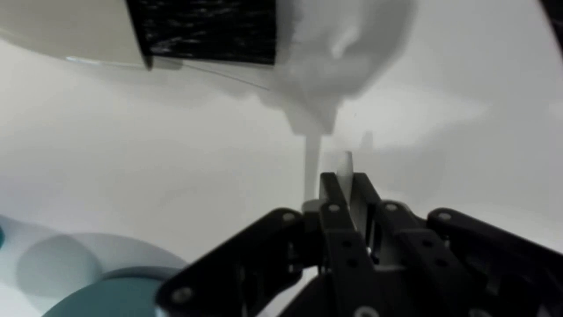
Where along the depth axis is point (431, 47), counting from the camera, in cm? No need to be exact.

Roughly 18 centimetres

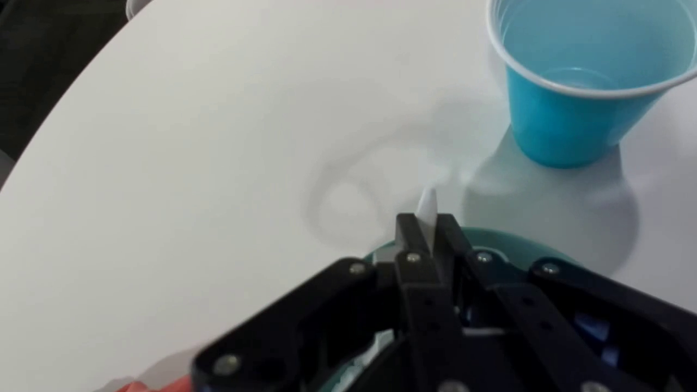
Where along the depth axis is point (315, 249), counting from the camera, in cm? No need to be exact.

Roughly 31 centimetres

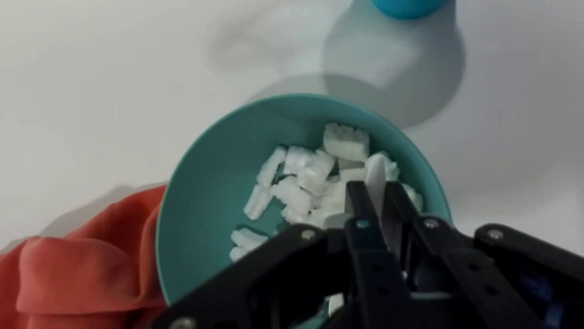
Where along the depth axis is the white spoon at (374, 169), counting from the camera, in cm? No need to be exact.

Roughly 17 centimetres

